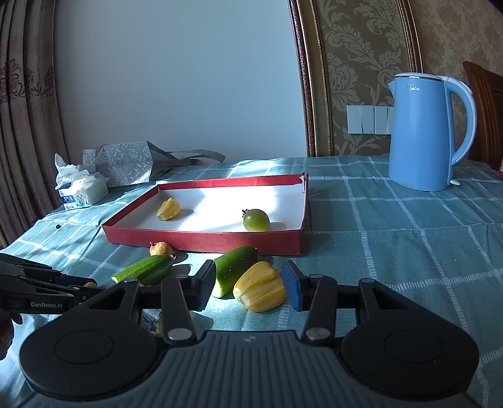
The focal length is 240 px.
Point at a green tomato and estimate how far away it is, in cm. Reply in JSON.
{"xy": [255, 220], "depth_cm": 30.0}
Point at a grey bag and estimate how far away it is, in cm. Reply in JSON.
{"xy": [135, 162], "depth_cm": 60.0}
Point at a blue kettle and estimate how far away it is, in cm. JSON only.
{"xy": [423, 156], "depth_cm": 35.1}
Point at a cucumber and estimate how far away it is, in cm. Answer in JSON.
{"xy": [152, 264], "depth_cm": 24.7}
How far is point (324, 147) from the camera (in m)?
0.677
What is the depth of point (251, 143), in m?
0.803
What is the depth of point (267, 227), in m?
0.305
